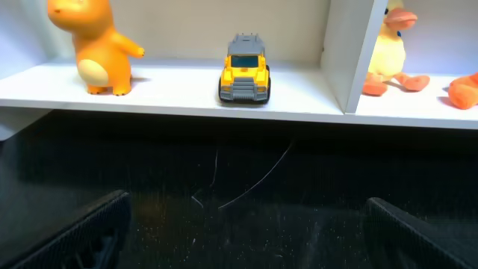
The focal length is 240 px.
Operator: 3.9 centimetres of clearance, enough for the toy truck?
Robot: no
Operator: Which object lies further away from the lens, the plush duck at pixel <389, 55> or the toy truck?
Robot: The plush duck lies farther out.
